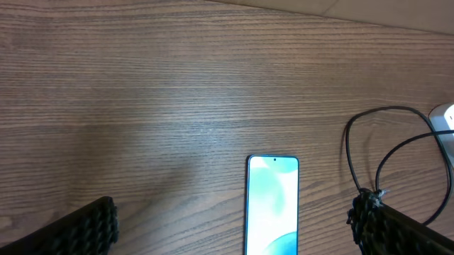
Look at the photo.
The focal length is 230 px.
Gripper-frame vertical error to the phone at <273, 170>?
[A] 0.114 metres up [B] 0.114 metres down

B

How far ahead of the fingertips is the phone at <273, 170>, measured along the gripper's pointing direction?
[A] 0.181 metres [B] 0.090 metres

A

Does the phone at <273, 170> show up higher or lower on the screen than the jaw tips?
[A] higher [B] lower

A

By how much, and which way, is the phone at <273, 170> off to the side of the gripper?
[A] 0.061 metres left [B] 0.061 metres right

B

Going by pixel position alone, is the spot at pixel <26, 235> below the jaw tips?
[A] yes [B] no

A

